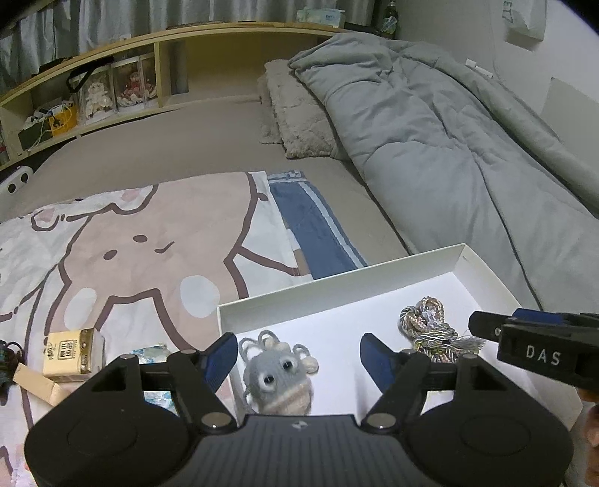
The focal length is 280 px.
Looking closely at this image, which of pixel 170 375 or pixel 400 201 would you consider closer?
pixel 170 375

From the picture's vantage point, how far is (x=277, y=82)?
0.634 m

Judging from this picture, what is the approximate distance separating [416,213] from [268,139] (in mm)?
451

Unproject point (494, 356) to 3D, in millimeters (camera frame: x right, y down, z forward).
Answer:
(229, 98, 257)

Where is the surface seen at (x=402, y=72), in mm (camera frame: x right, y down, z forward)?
(267, -513, 542)

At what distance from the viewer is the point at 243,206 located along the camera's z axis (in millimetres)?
406

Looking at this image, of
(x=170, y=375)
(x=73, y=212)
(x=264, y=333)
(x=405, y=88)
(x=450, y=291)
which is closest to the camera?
(x=170, y=375)

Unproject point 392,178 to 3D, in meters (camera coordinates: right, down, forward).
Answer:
(0.157, -0.159, 0.431)

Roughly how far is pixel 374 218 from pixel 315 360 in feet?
0.978

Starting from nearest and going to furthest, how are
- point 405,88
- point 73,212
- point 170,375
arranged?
point 170,375, point 73,212, point 405,88

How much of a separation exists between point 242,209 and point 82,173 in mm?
490

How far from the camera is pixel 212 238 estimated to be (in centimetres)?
36.8

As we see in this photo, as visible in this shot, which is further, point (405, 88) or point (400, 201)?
point (405, 88)

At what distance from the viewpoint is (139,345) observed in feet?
0.847

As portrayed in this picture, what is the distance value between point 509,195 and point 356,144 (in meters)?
0.301

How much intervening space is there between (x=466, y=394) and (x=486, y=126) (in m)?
0.623

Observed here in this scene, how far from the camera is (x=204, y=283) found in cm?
32.0

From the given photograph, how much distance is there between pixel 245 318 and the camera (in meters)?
0.261

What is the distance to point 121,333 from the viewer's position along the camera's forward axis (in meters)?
0.262

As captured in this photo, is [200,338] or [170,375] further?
[200,338]

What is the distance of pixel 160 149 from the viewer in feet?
1.931

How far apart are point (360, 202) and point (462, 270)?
234mm

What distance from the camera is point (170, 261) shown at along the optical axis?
0.339 meters
